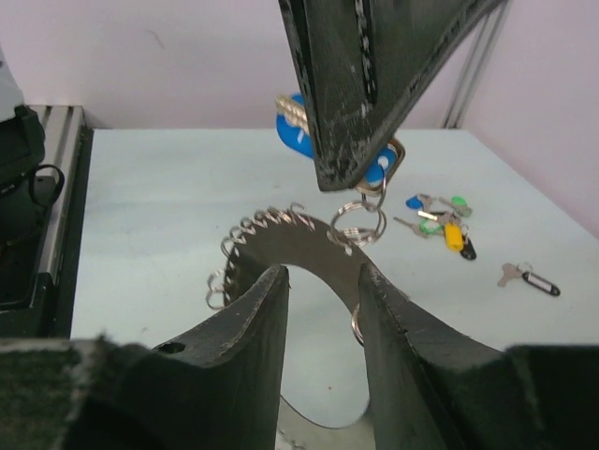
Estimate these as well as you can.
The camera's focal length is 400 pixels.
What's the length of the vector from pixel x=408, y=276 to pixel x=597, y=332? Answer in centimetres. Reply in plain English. The 3D distance between pixel x=408, y=276 and pixel x=597, y=332 comes to 22.6cm.
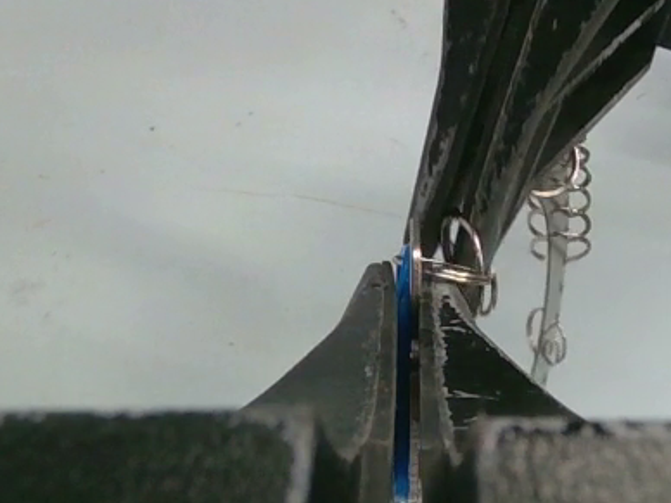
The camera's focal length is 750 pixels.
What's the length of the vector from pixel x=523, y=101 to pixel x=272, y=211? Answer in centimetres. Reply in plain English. The 3D distance between pixel x=523, y=101 and pixel x=272, y=211 comes to 38.4cm.
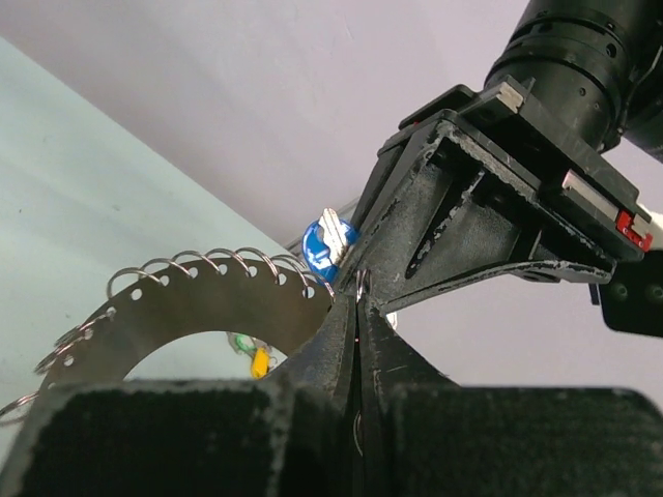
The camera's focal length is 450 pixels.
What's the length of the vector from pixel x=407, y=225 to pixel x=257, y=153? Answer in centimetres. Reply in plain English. The 3D distance between pixel x=407, y=225 and pixel x=257, y=153 comes to 67.7cm.
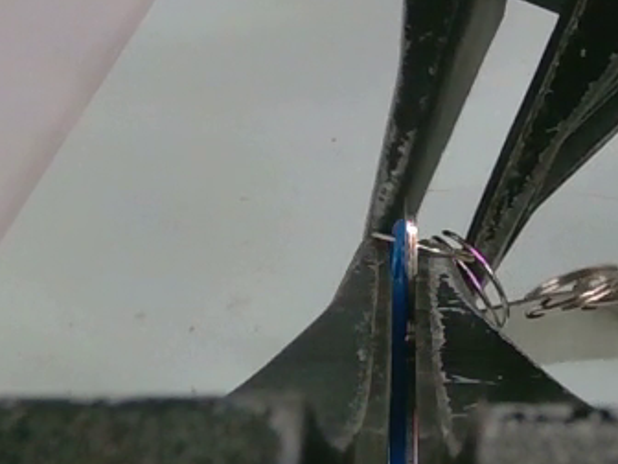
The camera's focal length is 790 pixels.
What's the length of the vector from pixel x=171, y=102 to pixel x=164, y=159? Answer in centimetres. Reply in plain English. The 3D distance between pixel x=171, y=102 and pixel x=164, y=159 comes to 6.2cm.
